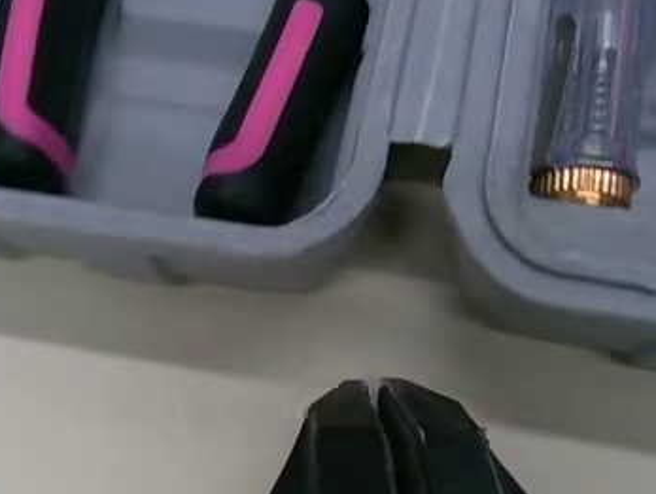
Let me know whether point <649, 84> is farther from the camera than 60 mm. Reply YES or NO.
YES.
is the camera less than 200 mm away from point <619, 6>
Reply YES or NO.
YES.
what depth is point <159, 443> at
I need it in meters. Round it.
0.10 m.
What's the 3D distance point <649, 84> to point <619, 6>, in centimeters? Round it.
1 cm.
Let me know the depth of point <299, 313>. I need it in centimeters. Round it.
11 cm.
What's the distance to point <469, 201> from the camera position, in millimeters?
86 mm.
